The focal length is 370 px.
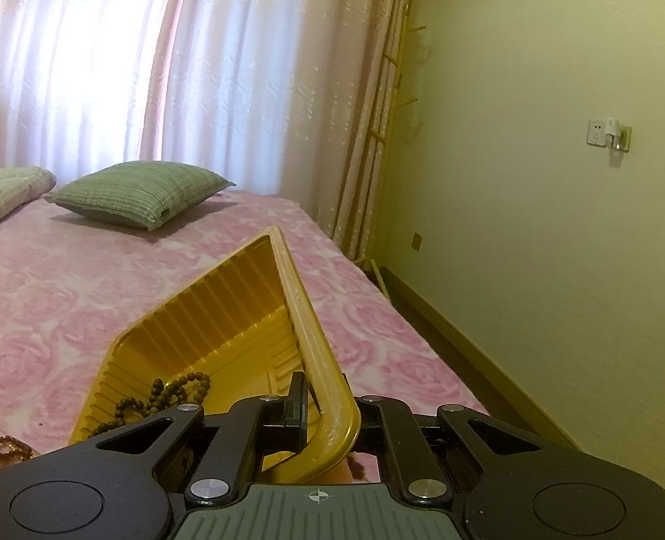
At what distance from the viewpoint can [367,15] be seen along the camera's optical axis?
168.9 centimetres

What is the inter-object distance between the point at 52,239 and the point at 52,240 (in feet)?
0.04

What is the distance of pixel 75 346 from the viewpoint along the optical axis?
354mm

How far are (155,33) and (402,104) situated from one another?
1.39m

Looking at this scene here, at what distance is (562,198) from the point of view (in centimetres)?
110.4

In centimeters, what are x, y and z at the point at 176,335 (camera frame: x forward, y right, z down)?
(33.4, -15.1, 6.3)

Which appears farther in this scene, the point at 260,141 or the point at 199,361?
the point at 260,141

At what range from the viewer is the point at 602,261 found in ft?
3.11

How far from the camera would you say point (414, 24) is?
70.72 inches

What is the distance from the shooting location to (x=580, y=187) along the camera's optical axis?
1026mm

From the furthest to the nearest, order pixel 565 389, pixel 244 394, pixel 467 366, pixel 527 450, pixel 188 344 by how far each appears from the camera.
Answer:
pixel 467 366, pixel 565 389, pixel 188 344, pixel 244 394, pixel 527 450

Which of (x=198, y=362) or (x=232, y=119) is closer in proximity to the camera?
(x=198, y=362)

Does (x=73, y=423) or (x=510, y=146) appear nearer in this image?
(x=73, y=423)

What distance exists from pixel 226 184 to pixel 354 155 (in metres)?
1.02

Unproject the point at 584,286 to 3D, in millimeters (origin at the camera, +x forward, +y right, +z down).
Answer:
(1016, 827, 41)

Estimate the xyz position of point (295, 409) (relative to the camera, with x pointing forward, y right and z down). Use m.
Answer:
(0.093, -0.010, 0.037)

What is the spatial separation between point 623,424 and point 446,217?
4.107ft

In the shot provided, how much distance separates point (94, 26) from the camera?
1341 millimetres

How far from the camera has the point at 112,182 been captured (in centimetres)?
83.9

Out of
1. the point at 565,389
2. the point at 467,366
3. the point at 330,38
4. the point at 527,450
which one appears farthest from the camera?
the point at 330,38

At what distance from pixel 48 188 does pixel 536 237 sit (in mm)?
1885

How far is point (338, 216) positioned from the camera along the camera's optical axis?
2077 millimetres

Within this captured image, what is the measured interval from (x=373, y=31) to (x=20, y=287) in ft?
6.58
